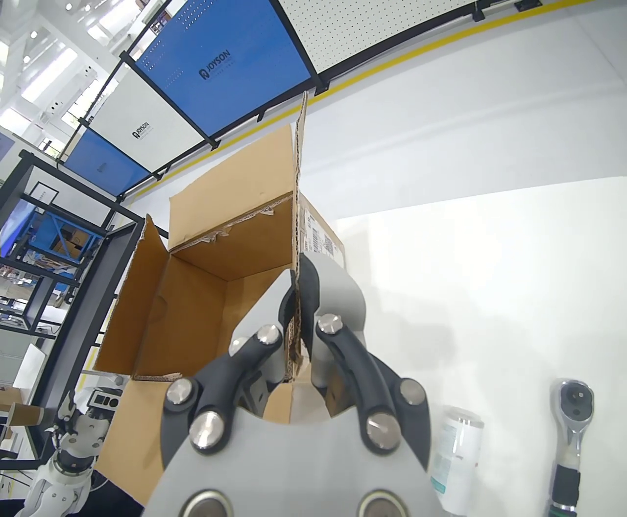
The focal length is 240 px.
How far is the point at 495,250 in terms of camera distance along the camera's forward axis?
0.978 ft

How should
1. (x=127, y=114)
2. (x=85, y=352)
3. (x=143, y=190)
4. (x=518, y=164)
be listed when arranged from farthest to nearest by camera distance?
1. (x=143, y=190)
2. (x=127, y=114)
3. (x=518, y=164)
4. (x=85, y=352)

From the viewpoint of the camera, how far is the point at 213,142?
8.425 ft

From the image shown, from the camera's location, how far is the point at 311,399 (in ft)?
1.143

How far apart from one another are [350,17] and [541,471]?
2.312 meters

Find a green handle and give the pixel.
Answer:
(573,406)

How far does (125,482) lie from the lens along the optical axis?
239mm

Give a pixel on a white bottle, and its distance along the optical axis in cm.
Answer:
[456,450], 22.5 cm

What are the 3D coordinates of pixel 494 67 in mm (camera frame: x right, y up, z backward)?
(1030, 1044, -1161)

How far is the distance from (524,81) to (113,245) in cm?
204.6

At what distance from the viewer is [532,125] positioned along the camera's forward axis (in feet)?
3.071

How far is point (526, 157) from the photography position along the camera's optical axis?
903mm

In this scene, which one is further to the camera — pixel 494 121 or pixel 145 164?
pixel 145 164

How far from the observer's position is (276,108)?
2269 mm

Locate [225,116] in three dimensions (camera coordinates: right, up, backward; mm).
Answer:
(-817, 1407, -2299)

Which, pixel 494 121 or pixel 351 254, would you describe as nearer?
pixel 351 254

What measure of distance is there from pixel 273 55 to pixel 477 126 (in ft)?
5.349

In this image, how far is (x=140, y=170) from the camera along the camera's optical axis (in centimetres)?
317.2

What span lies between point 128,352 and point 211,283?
19.0 centimetres
